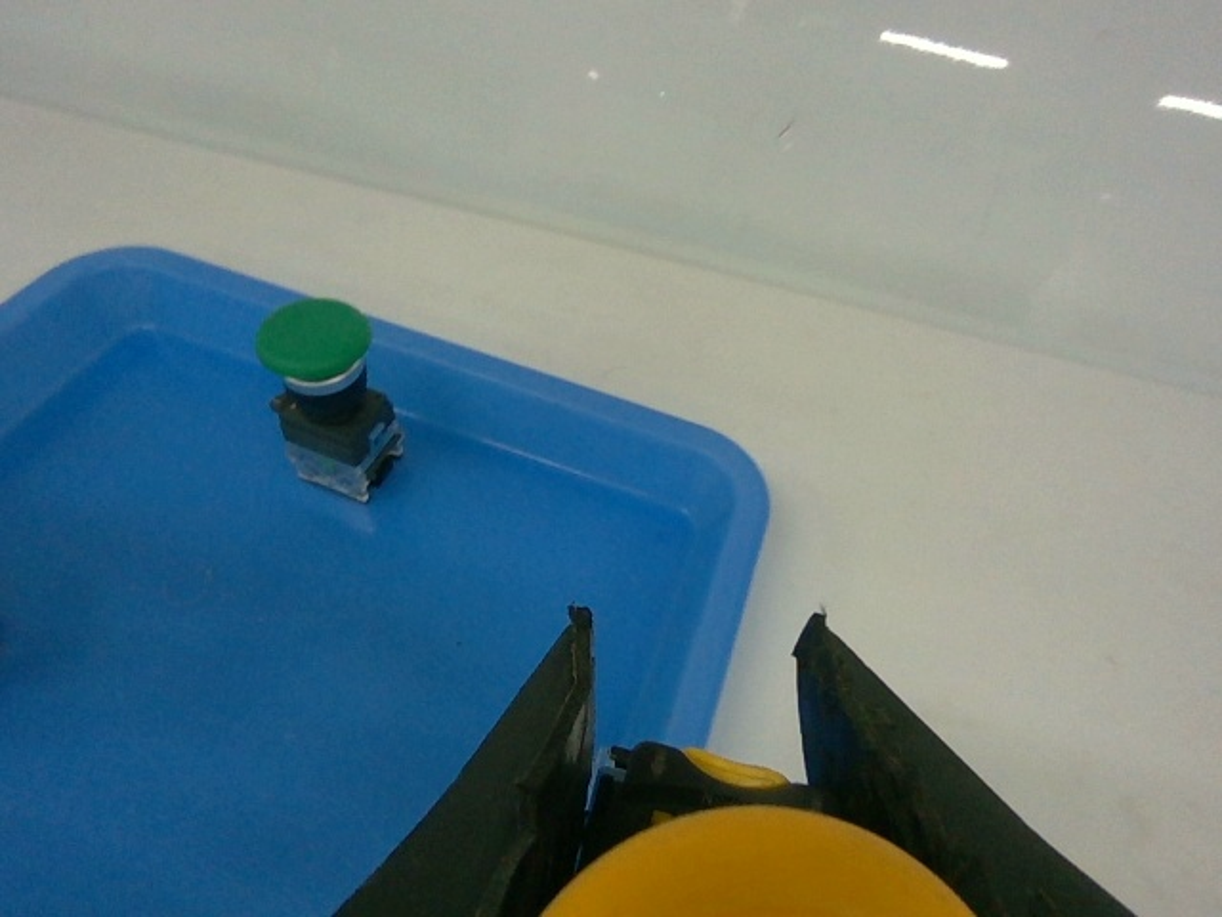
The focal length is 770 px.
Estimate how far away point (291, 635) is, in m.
0.267
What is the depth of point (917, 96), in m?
0.383
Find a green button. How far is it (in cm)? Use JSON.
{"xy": [312, 339], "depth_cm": 25.3}
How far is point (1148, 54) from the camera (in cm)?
35.5
